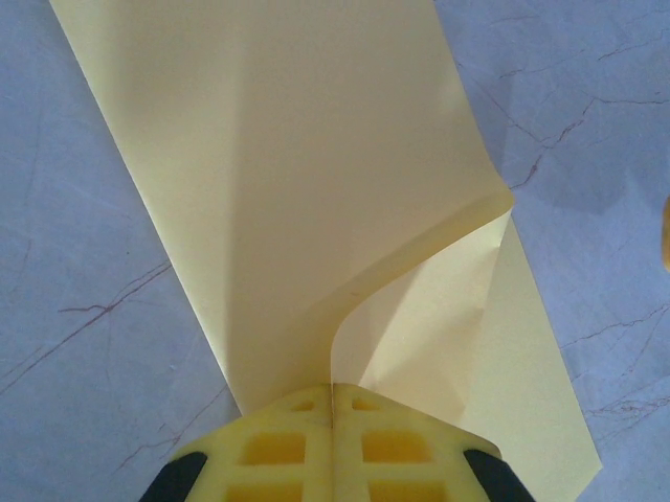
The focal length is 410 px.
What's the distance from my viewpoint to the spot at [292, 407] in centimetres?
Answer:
7.9 cm
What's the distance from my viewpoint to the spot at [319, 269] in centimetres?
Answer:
9.7 cm
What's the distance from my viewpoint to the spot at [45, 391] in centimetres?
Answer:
7.3 cm
